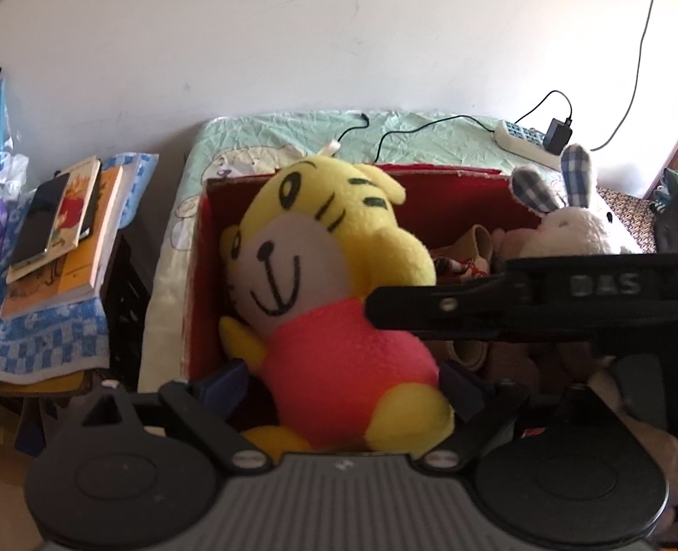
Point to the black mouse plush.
I'd need a view that shows the black mouse plush, and this one doesn't.

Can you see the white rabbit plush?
Yes.

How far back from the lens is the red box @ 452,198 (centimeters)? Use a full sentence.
Looking through the camera, the red box @ 452,198 is about 25.4 centimetres away.

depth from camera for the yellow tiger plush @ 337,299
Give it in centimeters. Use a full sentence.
The estimated depth of the yellow tiger plush @ 337,299 from the camera is 13.4 centimetres.

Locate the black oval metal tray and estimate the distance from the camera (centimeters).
I can't see the black oval metal tray here.

